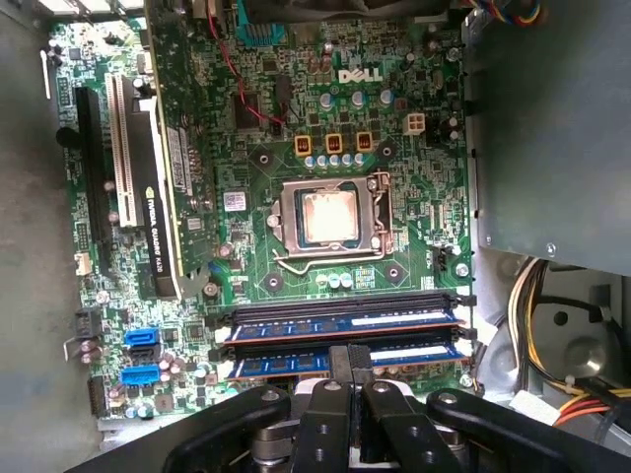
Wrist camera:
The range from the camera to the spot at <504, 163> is 0.215 metres.
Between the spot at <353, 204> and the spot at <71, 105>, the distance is 0.177 metres.
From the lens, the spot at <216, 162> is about 0.236 metres away.
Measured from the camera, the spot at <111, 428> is 0.253 metres away.
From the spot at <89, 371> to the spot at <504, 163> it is 0.278 metres.
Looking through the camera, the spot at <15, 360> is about 0.187 metres away.
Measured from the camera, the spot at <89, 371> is 0.241 metres away.
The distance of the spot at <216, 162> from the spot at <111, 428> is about 0.187 metres.
